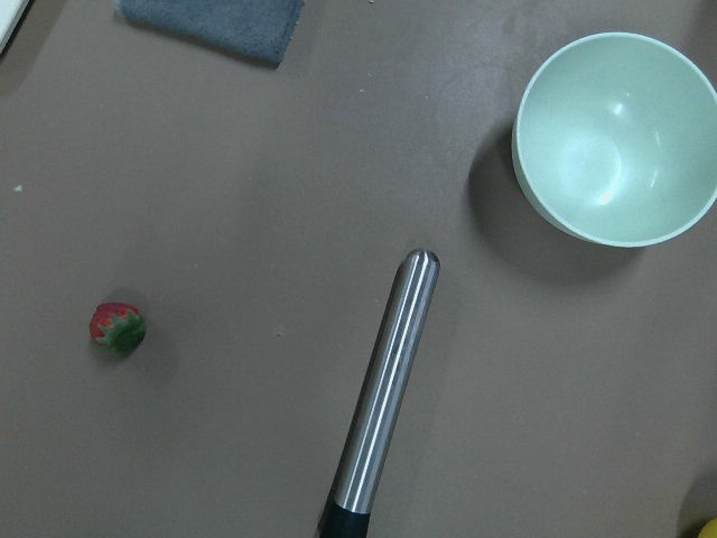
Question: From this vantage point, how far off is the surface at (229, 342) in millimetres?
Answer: 350 millimeters

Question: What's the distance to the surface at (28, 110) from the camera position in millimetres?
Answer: 358 millimeters

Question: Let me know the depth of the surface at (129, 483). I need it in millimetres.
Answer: 340 millimeters

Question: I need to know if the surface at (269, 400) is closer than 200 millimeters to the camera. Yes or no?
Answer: no

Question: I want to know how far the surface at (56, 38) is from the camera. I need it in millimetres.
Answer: 363 millimeters

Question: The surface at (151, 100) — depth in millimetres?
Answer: 362 millimeters

